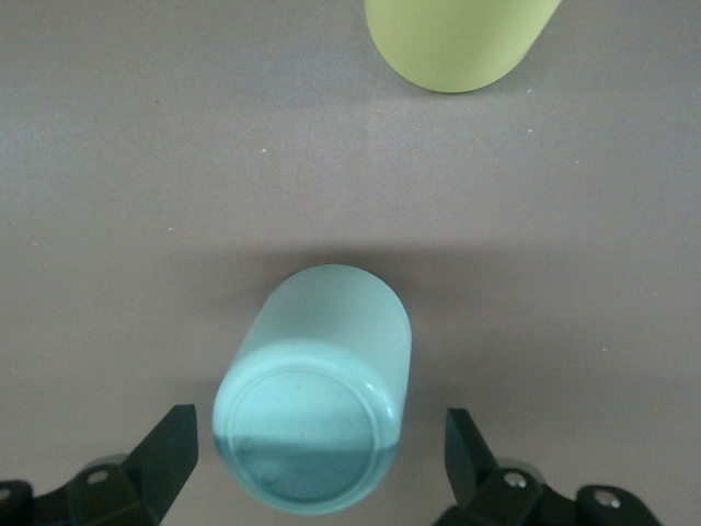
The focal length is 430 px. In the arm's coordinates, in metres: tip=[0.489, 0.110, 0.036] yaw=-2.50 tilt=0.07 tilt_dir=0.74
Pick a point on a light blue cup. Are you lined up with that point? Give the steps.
Light blue cup: at (312, 393)
Where the gripper would land: (325, 419)
Gap right in the picture ≈ 0.002 m
Gap up in the picture ≈ 0.029 m
Picture right, in the arm's axes = (cos(yaw), sin(yaw)) = (cos(-2.50), sin(-2.50)) = (-0.801, -0.598)
Picture up, in the arm's axes = (-sin(yaw), cos(yaw)) = (0.598, -0.801)
Move = gap right × picture right + gap up × picture up = 0.002 × (-0.801, -0.598) + 0.029 × (0.598, -0.801) = (0.016, -0.024) m
Target = tip + move = (0.489, 0.110) + (0.016, -0.024) = (0.505, 0.086) m
Distance to move = √(0.016² + (-0.024)²) = 0.029 m
Lined up (within 0.02 m)? 0.029 ≥ 0.02, so no
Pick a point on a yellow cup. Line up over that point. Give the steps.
Yellow cup: at (451, 46)
Where the gripper would land: (325, 419)
Gap right in the picture ≈ 0.046 m
Gap up in the picture ≈ 0.134 m
Picture right, in the arm's axes = (cos(yaw), sin(yaw)) = (cos(-2.50), sin(-2.50)) = (-0.801, -0.598)
Picture up, in the arm's axes = (-sin(yaw), cos(yaw)) = (0.598, -0.801)
Move = gap right × picture right + gap up × picture up = 0.046 × (-0.801, -0.598) + 0.134 × (0.598, -0.801) = (0.043, -0.135) m
Target = tip + move = (0.489, 0.110) + (0.043, -0.135) = (0.532, -0.025) m
Distance to move = √(0.043² + (-0.135)²) = 0.142 m
Lined up to begin with (within 0.02 m)? 0.142 ≥ 0.02, so no
